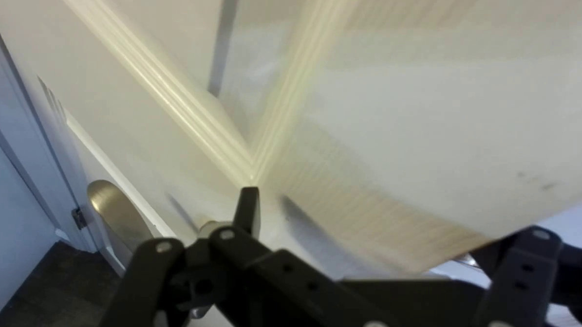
distance camera the spot at (x=299, y=297)
Report lengths in mm. -> 81
Find the depth of the spot at (x=78, y=296). Report lengths in mm. -> 1021
Depth of the spot at (x=469, y=240) from the viewer? Report lengths in mm. -> 116
the spot at (x=259, y=307) vs the spot at (x=62, y=248), which is further away -> spot at (x=62, y=248)
does the spot at (x=104, y=273) sit further than 500 millimetres away from the lens
True or false? -> True.
camera to the spot at (x=347, y=301) distance pls
Report lengths in mm. -> 77
